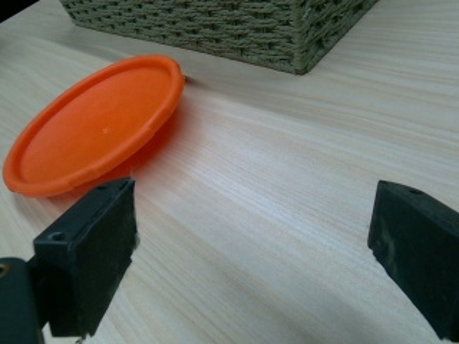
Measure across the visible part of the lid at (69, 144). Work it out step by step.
Actual size ≈ 14.2 cm
Edge pixels: (11, 188), (177, 64)
Size in the image = √((177 - 11)² + (188 - 64)²) = 207 px
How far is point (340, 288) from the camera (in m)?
0.13
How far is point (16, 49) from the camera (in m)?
0.45
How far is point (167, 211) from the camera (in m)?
0.18
